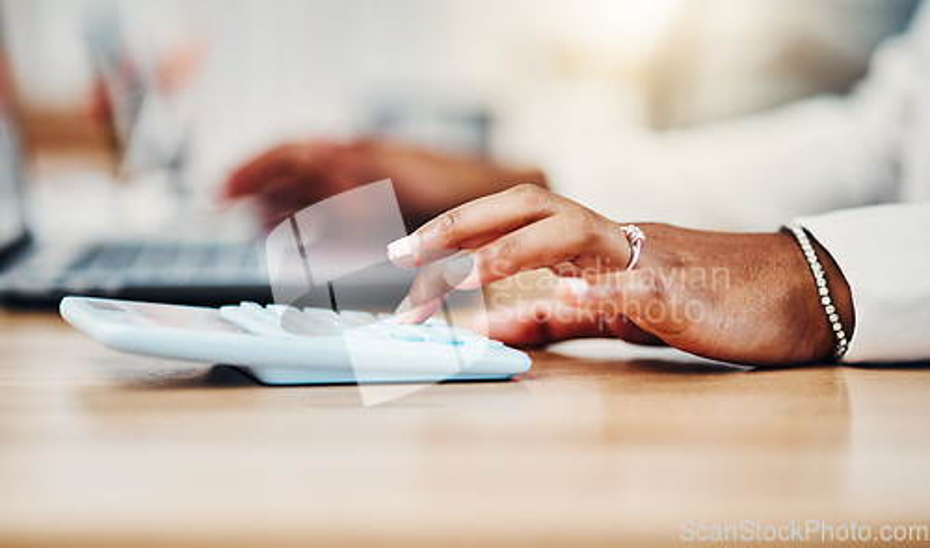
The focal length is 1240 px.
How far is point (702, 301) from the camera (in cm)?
47.3
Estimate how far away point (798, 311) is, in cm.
48.4
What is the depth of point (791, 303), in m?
0.485
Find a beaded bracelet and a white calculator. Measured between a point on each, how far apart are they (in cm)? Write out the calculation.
Beaded bracelet: pixel (823, 292), depth ≈ 49.0 cm
White calculator: pixel (296, 342), depth ≈ 41.3 cm
Offset in the image plane ≈ 19.9 cm
Depth offset = 49.0 - 41.3 = 7.7 cm
Distance = √(offset in the image plane² + depth offset²) = √(19.9² + 7.7²) = 21.3 cm
